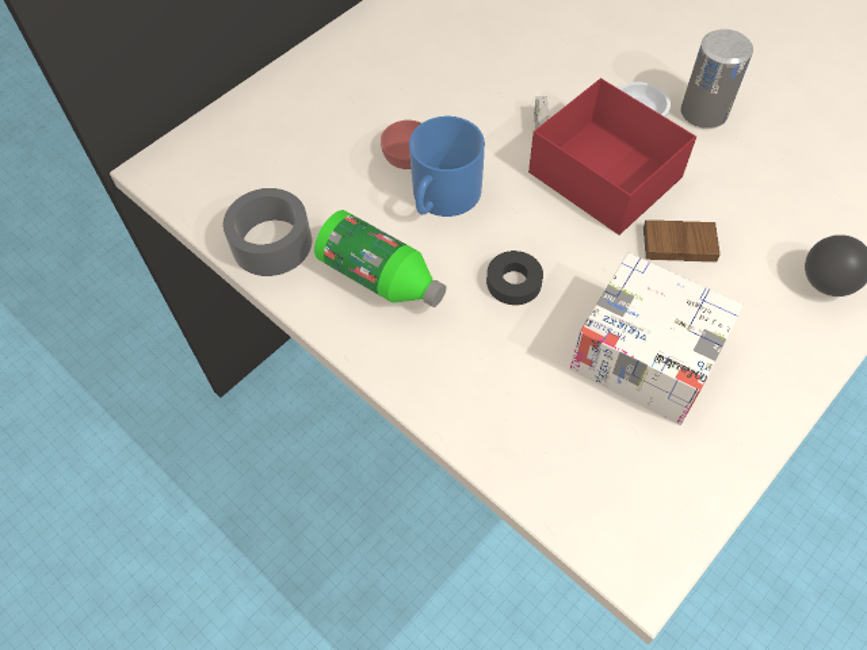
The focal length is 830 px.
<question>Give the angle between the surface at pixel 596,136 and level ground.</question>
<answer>0°.</answer>
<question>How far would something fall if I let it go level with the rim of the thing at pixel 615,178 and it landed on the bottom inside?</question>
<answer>7.5 centimetres.</answer>
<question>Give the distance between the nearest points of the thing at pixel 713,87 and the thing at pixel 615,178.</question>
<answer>8.5 centimetres.</answer>
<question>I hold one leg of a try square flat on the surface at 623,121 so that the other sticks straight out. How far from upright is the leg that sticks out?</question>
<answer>90°.</answer>
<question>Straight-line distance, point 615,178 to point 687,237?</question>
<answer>13.6 centimetres.</answer>
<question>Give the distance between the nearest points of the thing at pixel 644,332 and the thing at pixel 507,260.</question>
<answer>8.0 centimetres.</answer>
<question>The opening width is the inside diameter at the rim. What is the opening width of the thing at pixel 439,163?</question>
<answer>8.8 centimetres.</answer>
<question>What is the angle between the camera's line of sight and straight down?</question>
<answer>32°.</answer>
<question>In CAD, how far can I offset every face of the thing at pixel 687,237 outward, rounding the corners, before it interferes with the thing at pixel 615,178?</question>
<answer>1.4 centimetres.</answer>
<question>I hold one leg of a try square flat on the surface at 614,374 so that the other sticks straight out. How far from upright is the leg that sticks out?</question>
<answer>90°.</answer>
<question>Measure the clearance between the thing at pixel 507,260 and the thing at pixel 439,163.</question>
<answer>9.1 centimetres.</answer>
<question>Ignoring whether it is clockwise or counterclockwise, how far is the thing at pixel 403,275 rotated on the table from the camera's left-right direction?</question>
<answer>35°.</answer>
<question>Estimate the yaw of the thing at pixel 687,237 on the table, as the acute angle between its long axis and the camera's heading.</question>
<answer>85°.</answer>
